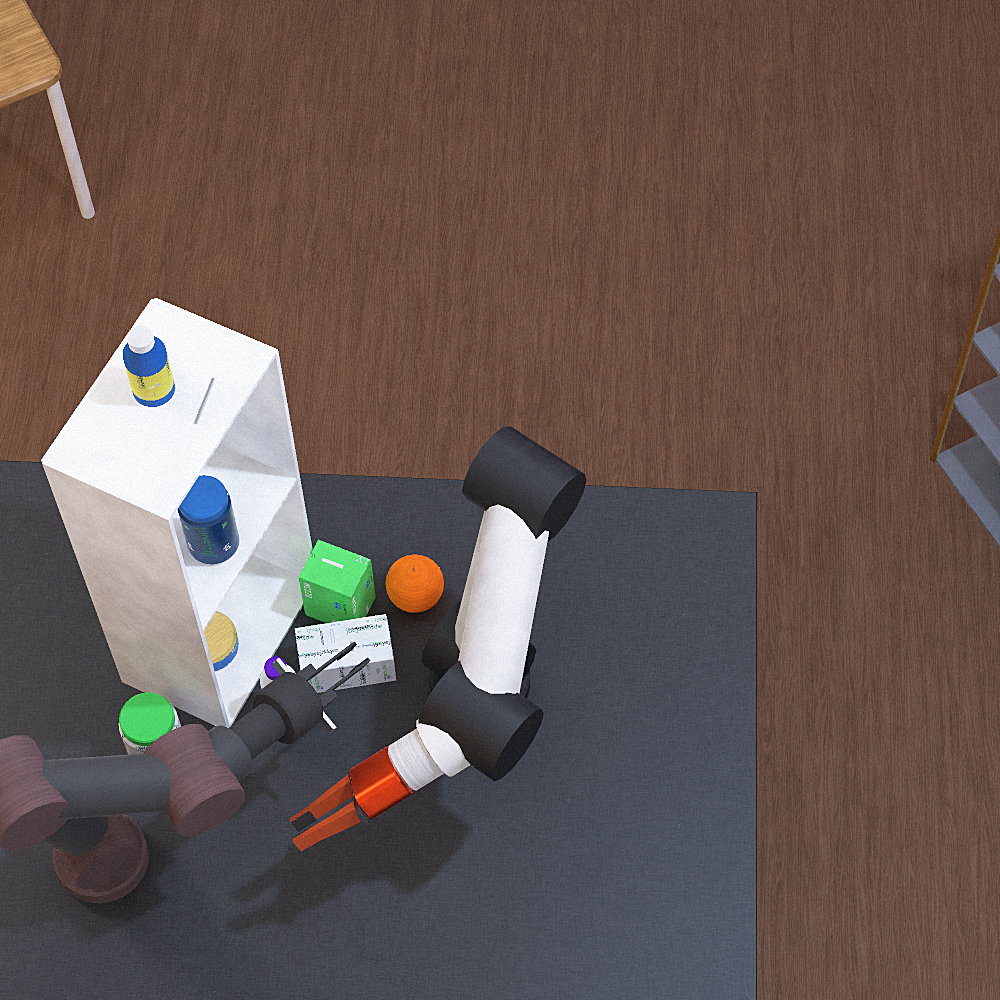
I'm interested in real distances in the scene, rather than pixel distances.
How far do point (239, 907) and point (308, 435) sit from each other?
1609mm

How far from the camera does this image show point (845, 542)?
4.44 metres

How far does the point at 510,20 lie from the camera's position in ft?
16.66

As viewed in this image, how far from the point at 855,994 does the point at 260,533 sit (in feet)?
5.16

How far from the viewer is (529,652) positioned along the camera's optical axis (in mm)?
3161

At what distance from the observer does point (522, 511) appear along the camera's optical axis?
2.89 meters

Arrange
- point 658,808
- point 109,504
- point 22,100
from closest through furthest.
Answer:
point 109,504 < point 658,808 < point 22,100

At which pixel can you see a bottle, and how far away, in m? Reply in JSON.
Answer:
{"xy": [148, 368], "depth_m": 2.697}

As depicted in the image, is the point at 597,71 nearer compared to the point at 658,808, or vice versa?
the point at 658,808

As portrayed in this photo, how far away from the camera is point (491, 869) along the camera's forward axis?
3.13m

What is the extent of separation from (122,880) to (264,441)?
2.032 feet

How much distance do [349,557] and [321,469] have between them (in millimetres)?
1316

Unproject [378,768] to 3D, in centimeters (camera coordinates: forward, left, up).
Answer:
(290.8, 15.3, -33.7)

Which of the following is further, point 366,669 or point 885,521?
point 885,521

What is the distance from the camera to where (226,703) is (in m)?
3.24

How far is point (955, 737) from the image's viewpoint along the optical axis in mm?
4239

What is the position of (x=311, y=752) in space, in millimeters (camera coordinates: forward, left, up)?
(3213, 262, -350)

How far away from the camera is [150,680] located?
126.15 inches
